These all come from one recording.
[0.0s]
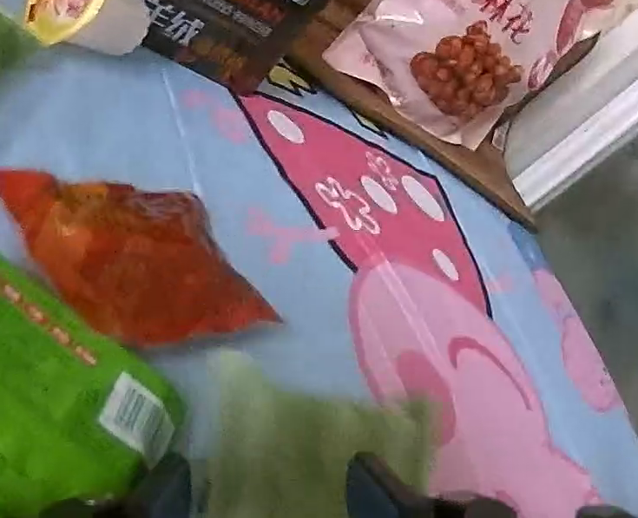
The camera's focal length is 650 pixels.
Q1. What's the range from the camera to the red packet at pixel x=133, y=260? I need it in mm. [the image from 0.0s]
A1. approx. 194 mm

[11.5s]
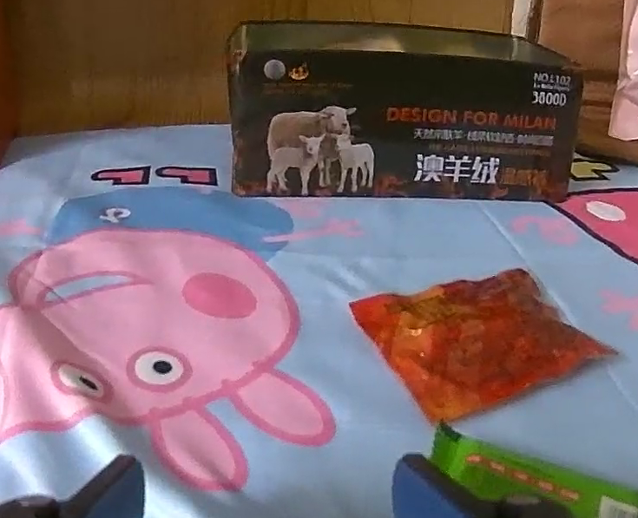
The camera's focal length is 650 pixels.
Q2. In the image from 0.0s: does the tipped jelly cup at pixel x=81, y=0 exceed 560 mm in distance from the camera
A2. no

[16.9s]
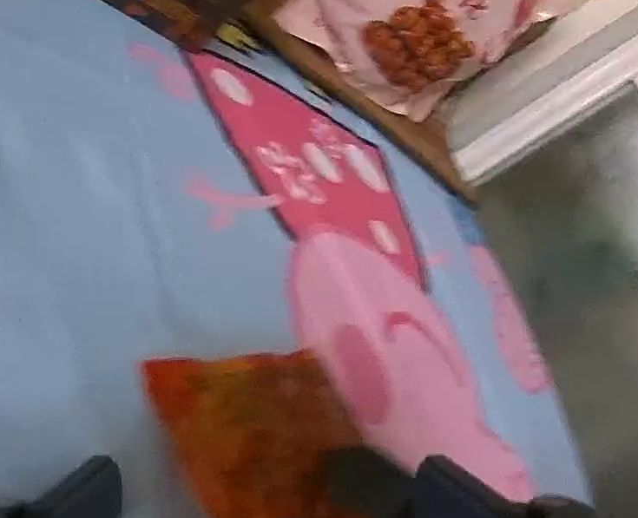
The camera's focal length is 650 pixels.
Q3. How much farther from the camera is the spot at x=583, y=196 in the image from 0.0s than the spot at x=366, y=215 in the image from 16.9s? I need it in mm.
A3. 309 mm

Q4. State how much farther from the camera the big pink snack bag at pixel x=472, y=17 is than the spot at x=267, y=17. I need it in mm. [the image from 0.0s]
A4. approx. 165 mm

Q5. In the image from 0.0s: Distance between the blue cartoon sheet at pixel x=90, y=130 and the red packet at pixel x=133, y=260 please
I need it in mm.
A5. approx. 67 mm

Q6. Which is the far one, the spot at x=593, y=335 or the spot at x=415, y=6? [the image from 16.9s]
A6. the spot at x=593, y=335

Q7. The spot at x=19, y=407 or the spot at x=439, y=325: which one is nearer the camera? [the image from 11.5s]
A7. the spot at x=19, y=407

